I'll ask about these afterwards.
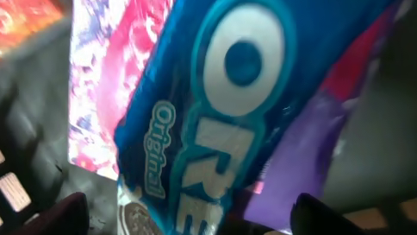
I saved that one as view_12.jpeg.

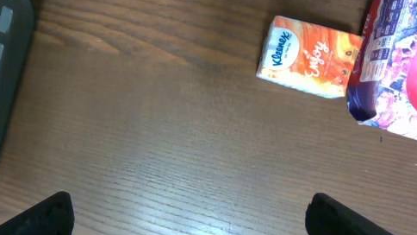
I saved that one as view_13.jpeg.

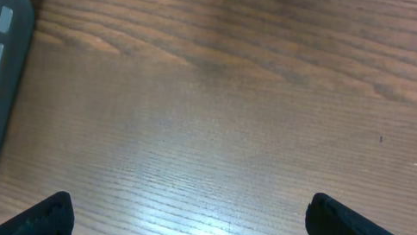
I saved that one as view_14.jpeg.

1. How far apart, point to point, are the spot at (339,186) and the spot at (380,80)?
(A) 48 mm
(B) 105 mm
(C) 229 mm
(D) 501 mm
B
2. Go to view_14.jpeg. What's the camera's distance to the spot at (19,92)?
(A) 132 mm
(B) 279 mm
B
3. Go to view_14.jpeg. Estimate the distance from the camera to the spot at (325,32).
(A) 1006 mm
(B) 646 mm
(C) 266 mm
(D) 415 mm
C
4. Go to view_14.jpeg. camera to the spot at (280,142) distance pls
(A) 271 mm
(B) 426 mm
A
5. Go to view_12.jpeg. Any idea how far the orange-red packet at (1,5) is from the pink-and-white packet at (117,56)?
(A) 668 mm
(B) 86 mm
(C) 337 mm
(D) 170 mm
B
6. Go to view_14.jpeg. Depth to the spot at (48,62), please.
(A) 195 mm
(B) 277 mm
B
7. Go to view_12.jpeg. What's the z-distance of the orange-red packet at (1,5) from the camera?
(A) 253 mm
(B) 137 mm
B
